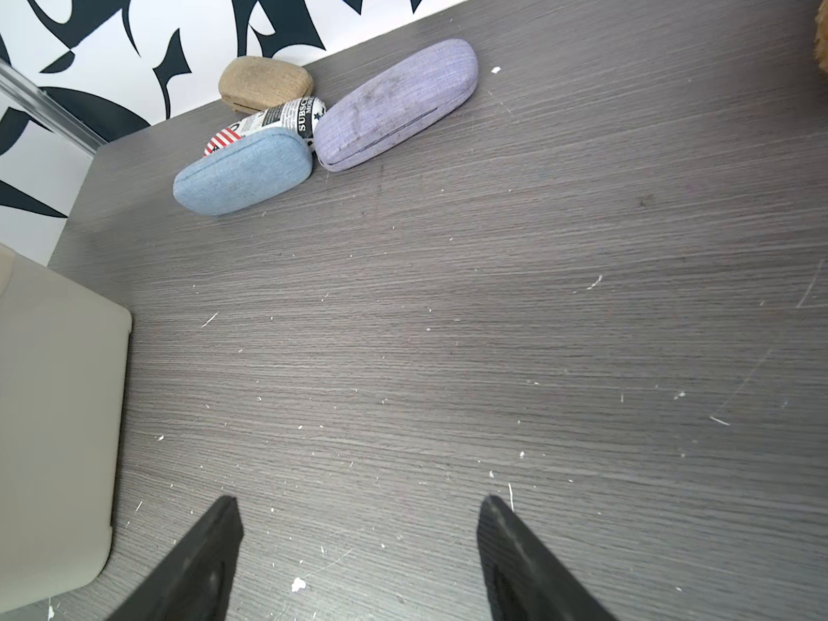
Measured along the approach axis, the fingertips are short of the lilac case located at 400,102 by 28.5 centimetres.
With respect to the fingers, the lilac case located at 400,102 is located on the right.
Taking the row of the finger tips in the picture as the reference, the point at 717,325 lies above it.
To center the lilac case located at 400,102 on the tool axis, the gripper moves 2.9 centimetres to the right and 10.6 centimetres up.
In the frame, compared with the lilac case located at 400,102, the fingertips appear lower.
